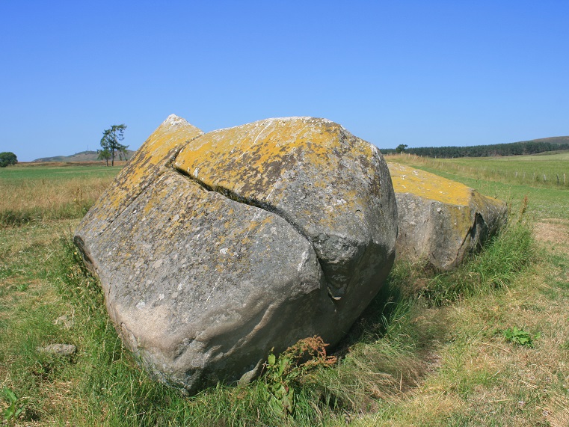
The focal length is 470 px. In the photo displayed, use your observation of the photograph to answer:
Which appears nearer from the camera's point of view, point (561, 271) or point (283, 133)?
point (283, 133)

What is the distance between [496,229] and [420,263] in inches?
79.3

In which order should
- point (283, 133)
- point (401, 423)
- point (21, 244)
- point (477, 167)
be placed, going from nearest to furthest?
point (401, 423)
point (283, 133)
point (21, 244)
point (477, 167)

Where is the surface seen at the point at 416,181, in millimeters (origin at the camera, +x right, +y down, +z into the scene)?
(2020, -491, 7186)

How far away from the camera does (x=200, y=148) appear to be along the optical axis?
4.68m

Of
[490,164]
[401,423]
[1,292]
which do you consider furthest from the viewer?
[490,164]

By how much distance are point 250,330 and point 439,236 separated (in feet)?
11.7

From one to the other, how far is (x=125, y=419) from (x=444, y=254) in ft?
14.3

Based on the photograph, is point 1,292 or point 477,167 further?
point 477,167

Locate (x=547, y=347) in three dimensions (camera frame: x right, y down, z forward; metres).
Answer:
(2.53, 1.29, 4.50)

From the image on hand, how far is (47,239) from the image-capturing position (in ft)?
30.0

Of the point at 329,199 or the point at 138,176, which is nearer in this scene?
the point at 329,199

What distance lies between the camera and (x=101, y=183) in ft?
56.6

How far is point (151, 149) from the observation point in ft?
17.6

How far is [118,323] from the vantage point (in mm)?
3667

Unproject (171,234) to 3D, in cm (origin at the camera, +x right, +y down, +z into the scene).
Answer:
(-93, 17, 392)

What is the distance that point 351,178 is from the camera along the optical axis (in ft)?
12.9

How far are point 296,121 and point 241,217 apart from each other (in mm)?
1133

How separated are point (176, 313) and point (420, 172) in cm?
574

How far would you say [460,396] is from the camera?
12.5 feet

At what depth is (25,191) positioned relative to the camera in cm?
1414

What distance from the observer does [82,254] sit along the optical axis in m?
4.74

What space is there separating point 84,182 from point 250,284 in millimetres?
15962
